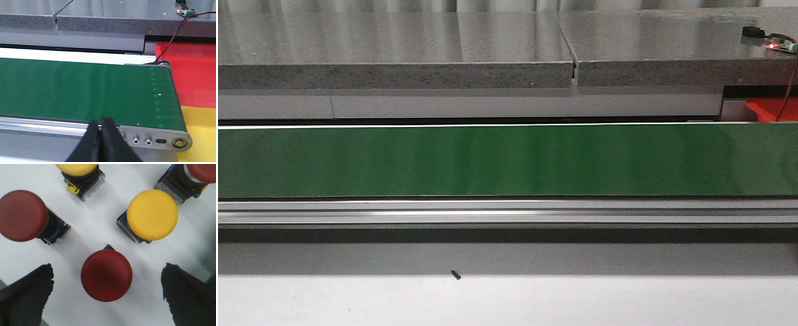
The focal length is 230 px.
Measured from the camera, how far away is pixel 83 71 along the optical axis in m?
0.367

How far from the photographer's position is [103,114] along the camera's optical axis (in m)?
0.277

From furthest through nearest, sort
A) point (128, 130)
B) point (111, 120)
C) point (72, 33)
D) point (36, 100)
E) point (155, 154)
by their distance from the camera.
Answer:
1. point (72, 33)
2. point (155, 154)
3. point (36, 100)
4. point (128, 130)
5. point (111, 120)

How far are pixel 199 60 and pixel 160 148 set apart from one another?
351 millimetres

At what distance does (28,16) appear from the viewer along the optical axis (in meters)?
0.552

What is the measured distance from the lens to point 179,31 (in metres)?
0.529

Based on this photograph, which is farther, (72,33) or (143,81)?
(72,33)

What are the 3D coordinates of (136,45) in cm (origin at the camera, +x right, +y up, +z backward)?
(7.2, 8.9, -58.0)

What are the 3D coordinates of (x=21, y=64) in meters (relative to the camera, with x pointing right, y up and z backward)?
(-0.147, 0.028, -0.384)

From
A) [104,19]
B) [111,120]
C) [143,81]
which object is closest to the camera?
[111,120]

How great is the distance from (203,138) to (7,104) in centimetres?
27.6

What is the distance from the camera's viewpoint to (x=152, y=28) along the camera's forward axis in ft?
1.746

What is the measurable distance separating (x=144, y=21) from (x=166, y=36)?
7.2cm

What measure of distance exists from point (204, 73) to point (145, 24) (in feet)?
0.551

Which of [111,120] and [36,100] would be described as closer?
[111,120]

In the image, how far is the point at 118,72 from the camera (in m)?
0.364

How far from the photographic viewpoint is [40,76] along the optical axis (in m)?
0.352

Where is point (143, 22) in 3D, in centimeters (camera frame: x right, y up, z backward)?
(8.1, 13.5, -52.8)

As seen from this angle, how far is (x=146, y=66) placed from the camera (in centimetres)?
38.0

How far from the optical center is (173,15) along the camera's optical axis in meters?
0.551

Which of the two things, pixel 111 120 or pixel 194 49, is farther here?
pixel 194 49

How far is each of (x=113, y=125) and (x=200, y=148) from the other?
26.3 cm

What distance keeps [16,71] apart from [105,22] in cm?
25.7
